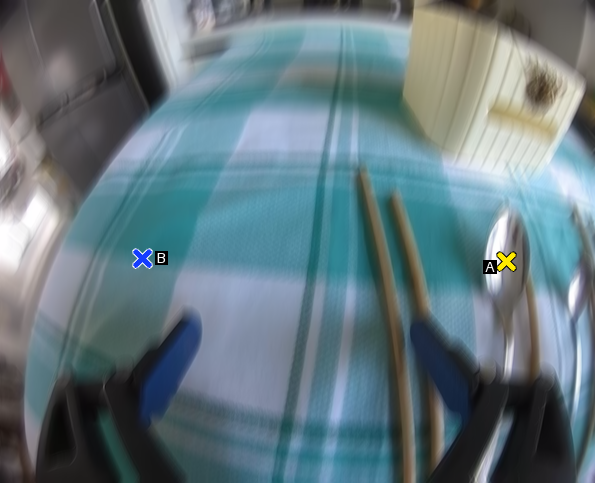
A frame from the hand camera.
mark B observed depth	15 centimetres.
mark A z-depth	11 centimetres.
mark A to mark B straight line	24 centimetres.
